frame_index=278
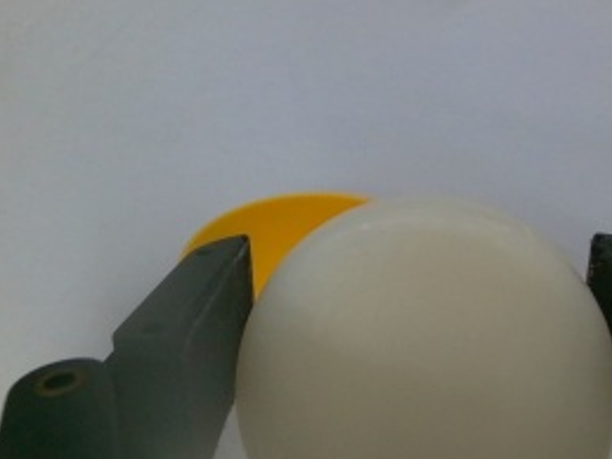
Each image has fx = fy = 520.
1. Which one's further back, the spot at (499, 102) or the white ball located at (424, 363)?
The spot at (499, 102).
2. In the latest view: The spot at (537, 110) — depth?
About 0.230 m.
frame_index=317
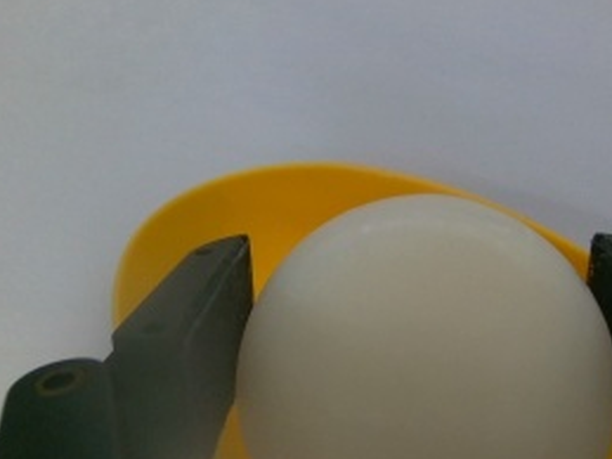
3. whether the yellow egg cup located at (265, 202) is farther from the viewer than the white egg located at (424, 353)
Yes.
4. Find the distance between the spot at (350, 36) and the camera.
About 0.208 m.
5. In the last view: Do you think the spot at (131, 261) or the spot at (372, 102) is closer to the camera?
The spot at (131, 261).
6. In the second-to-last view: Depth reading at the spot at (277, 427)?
About 0.079 m.
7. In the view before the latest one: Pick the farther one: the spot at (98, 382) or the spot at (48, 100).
The spot at (48, 100).
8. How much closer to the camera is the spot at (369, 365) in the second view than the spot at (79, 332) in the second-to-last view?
0.154 m.
